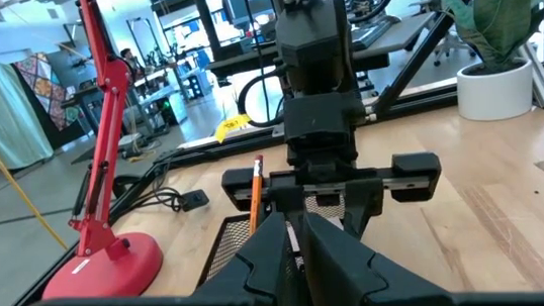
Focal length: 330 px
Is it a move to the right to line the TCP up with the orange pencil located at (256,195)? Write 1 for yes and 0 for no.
0

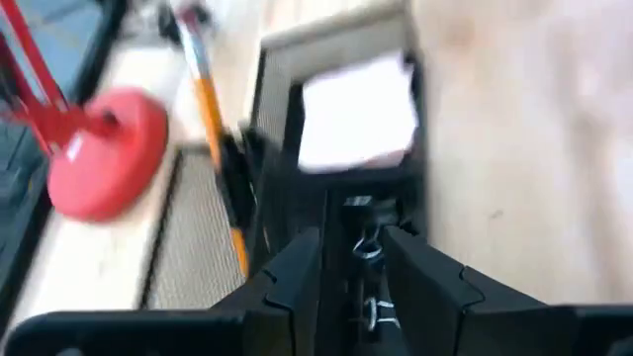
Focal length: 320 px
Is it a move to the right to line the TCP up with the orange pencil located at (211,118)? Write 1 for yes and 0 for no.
0

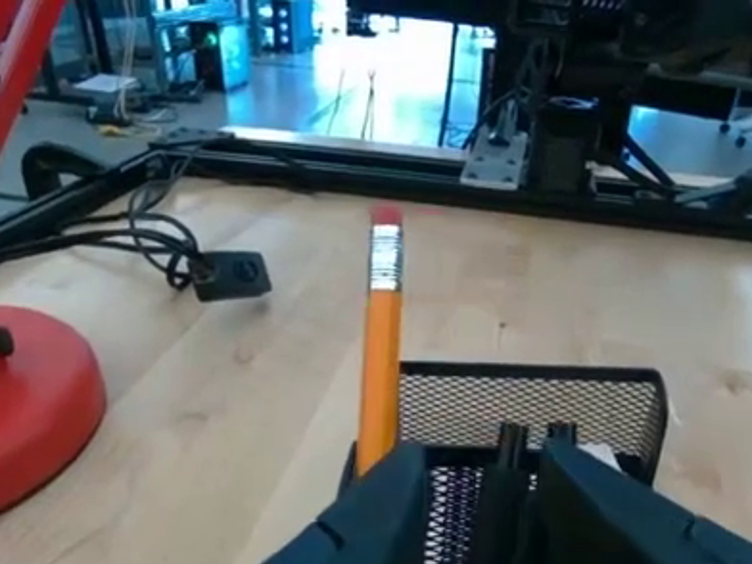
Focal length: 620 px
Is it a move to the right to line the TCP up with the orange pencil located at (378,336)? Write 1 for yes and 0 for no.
0

